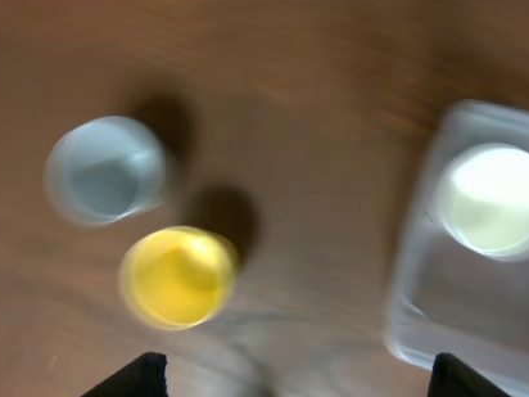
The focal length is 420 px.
* **tool tip to the yellow cup located at (176, 275) along axis:** 24 centimetres.
* **the yellow cup located at (176, 275) left/right from fingers:** 10 centimetres left.
